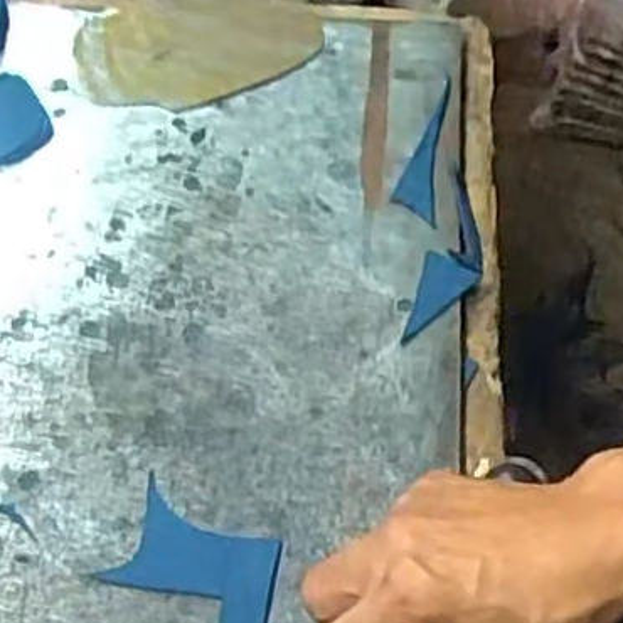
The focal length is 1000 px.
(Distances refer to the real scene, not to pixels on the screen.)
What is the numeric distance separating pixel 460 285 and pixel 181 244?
14.8cm

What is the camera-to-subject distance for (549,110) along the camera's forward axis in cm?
185.8

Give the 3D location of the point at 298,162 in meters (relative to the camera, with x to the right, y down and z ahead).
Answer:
(-0.007, -0.083, 0.568)

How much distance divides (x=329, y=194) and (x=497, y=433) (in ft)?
0.527

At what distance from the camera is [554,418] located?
62.53 inches

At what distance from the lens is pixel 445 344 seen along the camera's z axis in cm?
50.8

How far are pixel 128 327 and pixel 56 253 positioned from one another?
6.1 cm

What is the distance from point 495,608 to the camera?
0.355 metres

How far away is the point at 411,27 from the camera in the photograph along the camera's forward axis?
0.619 m

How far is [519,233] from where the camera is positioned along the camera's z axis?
175.4 centimetres

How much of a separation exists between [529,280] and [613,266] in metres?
0.153

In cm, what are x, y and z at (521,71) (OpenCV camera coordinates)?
(41.7, -47.8, 208.3)

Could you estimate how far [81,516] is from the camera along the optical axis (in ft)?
1.457

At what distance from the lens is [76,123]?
579 mm

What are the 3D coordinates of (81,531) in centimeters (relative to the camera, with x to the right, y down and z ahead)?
(-10.3, 9.9, 44.0)

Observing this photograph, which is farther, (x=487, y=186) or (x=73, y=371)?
(x=487, y=186)

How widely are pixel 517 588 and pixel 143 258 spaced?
0.267 meters

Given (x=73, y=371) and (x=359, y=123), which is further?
(x=359, y=123)

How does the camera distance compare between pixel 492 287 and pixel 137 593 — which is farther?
pixel 492 287

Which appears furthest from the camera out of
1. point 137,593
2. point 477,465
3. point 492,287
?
point 492,287

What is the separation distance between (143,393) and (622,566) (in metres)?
0.234

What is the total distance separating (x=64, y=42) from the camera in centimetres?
61.3

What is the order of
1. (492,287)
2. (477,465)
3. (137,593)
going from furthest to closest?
(492,287), (477,465), (137,593)
